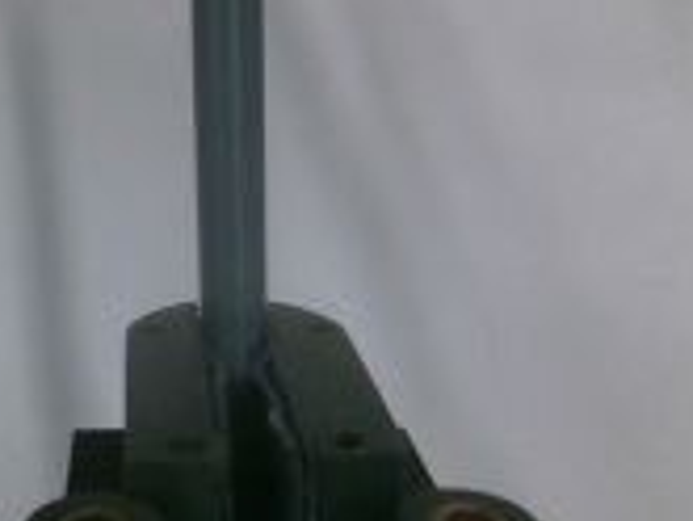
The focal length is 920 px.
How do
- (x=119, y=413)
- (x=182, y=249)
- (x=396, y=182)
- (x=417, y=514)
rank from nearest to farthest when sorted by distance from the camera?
(x=417, y=514), (x=119, y=413), (x=182, y=249), (x=396, y=182)

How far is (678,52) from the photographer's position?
0.802 ft

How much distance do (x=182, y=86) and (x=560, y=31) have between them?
0.310 ft

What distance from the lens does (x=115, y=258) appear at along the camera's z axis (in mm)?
177

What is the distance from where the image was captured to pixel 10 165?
0.183 metres

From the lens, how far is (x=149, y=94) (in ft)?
0.659

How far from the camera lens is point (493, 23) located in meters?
0.236

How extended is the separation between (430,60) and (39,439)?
127 mm

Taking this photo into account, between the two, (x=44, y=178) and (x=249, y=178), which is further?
(x=44, y=178)

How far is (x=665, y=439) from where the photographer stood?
18.6cm

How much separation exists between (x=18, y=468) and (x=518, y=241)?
4.43 inches

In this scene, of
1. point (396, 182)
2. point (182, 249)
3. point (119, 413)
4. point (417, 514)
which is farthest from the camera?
point (396, 182)

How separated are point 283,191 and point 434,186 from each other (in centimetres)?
3.3

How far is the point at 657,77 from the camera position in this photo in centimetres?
23.8

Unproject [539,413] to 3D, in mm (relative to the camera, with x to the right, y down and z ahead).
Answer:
(35, 29, 182)

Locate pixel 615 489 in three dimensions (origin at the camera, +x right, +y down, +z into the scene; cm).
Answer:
(4.8, 4.2, 17.8)

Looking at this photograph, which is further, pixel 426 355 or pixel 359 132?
pixel 359 132

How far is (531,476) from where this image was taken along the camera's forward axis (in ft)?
0.573

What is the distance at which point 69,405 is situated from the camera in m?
0.159

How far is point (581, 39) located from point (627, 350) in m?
0.084

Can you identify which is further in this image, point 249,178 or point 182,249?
point 182,249

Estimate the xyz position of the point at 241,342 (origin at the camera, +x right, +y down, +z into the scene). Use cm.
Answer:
(-1.1, 0.9, 9.5)
